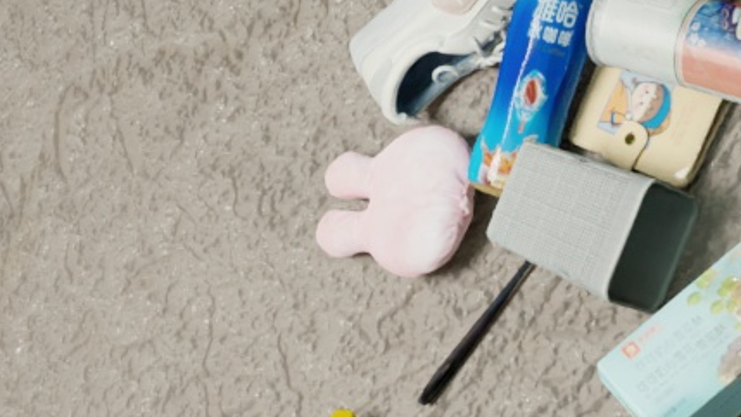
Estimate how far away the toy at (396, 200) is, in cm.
125.8
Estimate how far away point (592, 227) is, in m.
1.083
